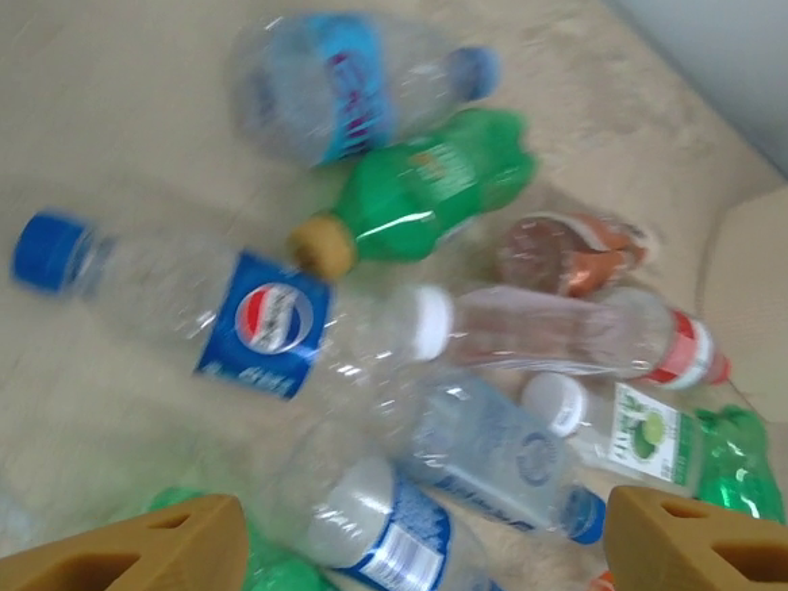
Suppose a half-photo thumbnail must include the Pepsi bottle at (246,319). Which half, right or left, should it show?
Left

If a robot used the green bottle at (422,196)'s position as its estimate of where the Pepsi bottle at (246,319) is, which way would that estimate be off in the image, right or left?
Right

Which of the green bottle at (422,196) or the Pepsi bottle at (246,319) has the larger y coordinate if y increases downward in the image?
The Pepsi bottle

